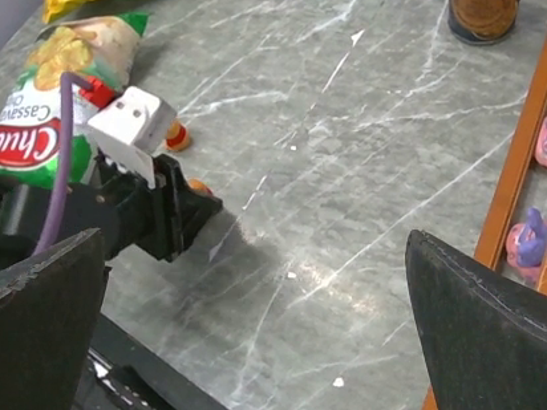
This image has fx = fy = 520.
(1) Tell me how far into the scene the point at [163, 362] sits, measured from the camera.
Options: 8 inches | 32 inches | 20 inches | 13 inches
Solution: 20 inches
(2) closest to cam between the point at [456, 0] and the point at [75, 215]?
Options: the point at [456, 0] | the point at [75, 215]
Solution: the point at [75, 215]
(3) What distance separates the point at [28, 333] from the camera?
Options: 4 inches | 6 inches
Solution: 4 inches
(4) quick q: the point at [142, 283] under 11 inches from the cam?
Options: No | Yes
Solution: No
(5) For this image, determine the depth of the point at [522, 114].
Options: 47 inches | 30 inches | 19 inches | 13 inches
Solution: 19 inches
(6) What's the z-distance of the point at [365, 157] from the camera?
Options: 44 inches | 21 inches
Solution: 21 inches
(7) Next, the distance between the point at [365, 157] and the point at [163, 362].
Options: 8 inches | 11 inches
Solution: 11 inches
